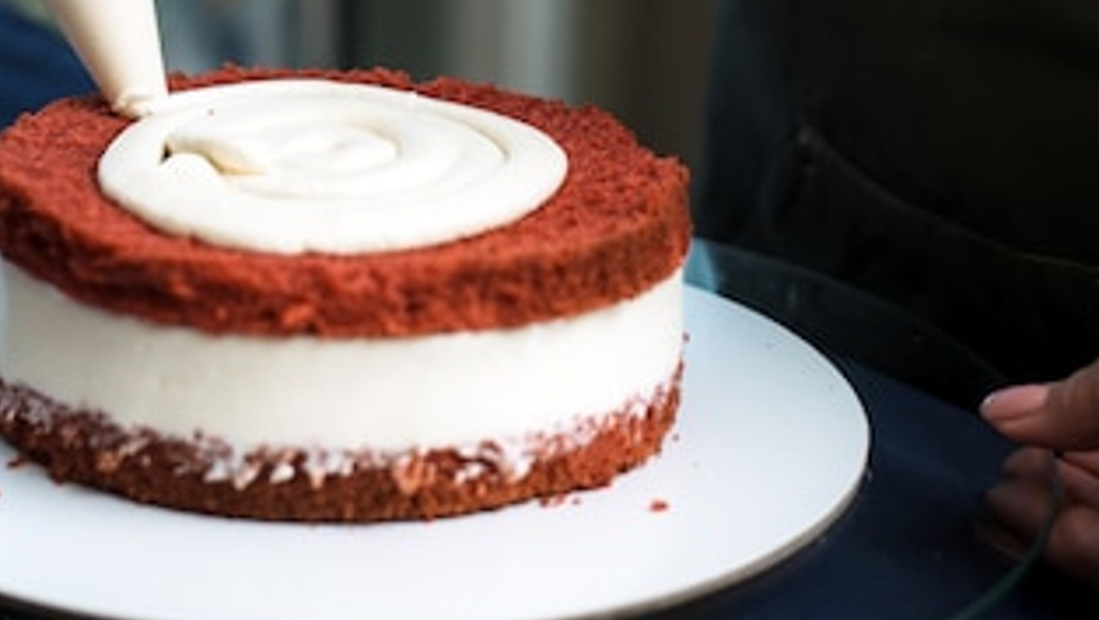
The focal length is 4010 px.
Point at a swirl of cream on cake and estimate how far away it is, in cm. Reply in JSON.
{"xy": [327, 166], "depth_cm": 94.5}
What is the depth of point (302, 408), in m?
0.912
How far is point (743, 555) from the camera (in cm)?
88.1
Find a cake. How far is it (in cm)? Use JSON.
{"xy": [330, 295], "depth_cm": 90.5}
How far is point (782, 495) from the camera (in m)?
0.912
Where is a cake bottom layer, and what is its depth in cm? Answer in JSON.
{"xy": [330, 474], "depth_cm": 90.9}
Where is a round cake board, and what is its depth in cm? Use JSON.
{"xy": [316, 579], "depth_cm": 86.9}
